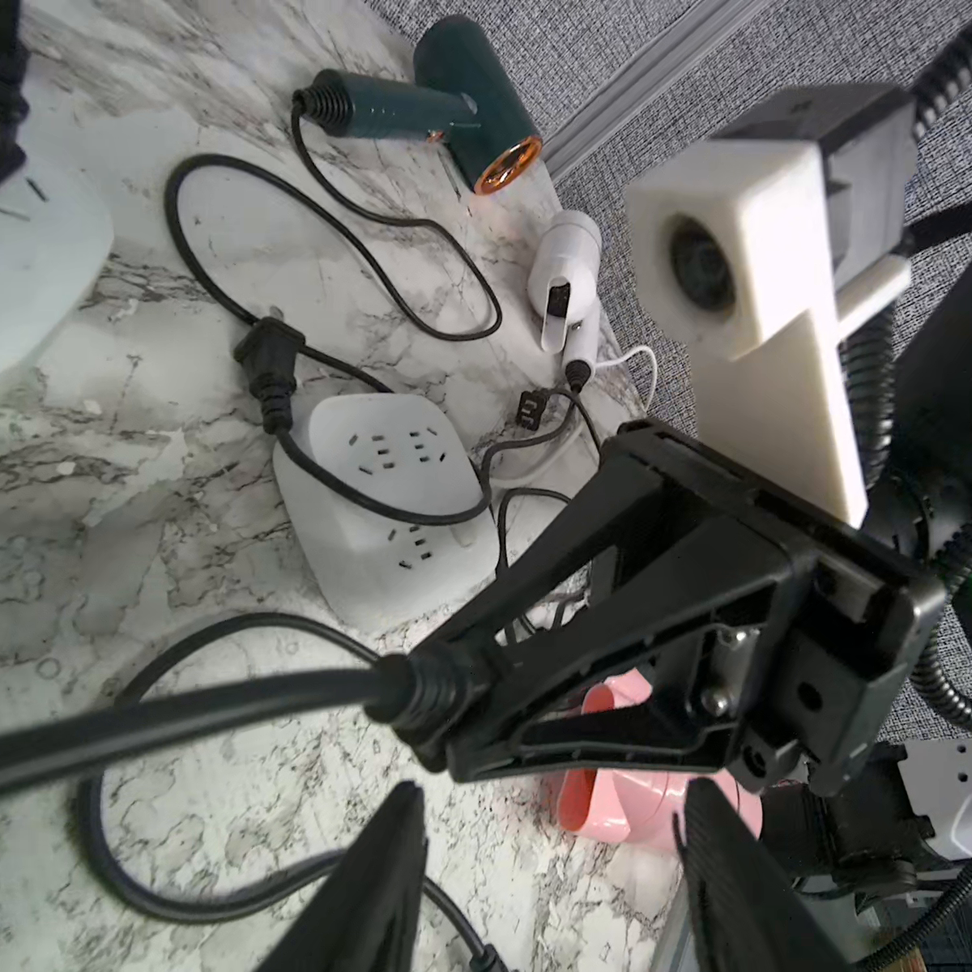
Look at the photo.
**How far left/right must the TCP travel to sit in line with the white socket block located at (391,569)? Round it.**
The side-to-side move that centers the gripper on the white socket block located at (391,569) is 6cm to the left.

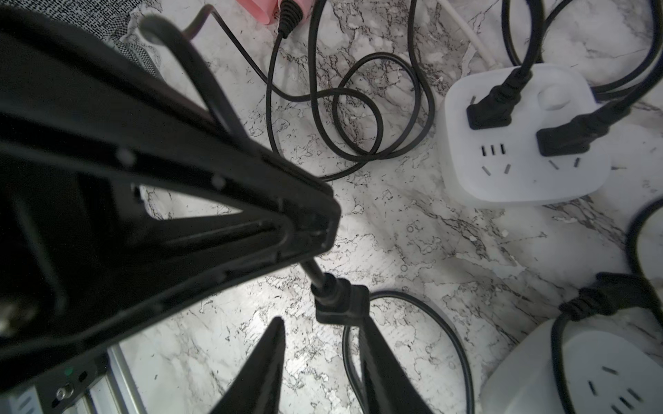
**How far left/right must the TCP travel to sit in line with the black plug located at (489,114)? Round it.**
The side-to-side move that centers the gripper on the black plug located at (489,114) is 11cm to the right.

